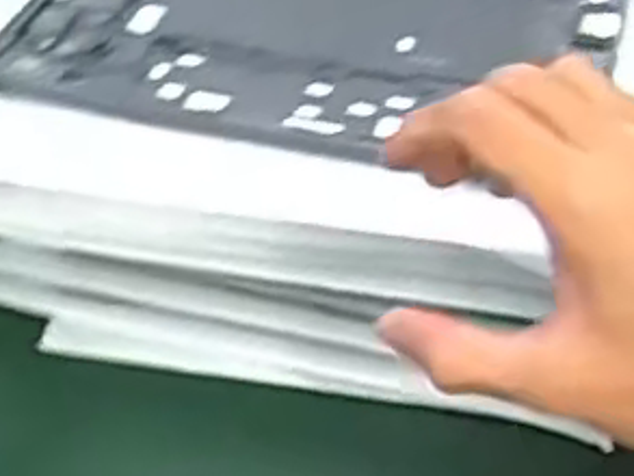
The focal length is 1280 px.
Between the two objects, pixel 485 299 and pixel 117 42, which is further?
pixel 117 42

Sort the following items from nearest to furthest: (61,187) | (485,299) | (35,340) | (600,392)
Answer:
(600,392) < (485,299) < (61,187) < (35,340)

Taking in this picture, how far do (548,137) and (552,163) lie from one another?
0.033ft

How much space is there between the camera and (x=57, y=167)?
521 mm

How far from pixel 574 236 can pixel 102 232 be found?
0.237 metres

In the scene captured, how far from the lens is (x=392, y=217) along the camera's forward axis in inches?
18.75

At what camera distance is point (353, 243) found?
1.603 feet

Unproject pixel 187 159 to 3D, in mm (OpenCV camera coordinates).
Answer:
(-51, -32, 508)

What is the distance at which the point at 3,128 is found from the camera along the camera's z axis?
0.521 m

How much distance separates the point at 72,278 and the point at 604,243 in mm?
287

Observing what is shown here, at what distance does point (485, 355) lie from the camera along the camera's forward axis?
1.229ft

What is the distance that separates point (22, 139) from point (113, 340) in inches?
4.07

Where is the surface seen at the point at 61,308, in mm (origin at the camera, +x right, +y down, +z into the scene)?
(-114, 31, 576)

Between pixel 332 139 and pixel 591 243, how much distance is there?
0.531ft

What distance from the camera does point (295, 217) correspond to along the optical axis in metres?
0.494

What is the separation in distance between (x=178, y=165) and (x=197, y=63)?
5.5 cm

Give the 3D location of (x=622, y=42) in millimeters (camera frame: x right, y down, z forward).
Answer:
(134, -86, 552)

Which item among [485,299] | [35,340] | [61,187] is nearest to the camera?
[485,299]

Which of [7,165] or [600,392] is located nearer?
[600,392]

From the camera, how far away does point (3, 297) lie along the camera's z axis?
1.912 feet

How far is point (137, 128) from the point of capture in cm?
51.1

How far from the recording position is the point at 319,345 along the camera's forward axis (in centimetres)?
53.3

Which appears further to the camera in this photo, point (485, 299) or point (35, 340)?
point (35, 340)
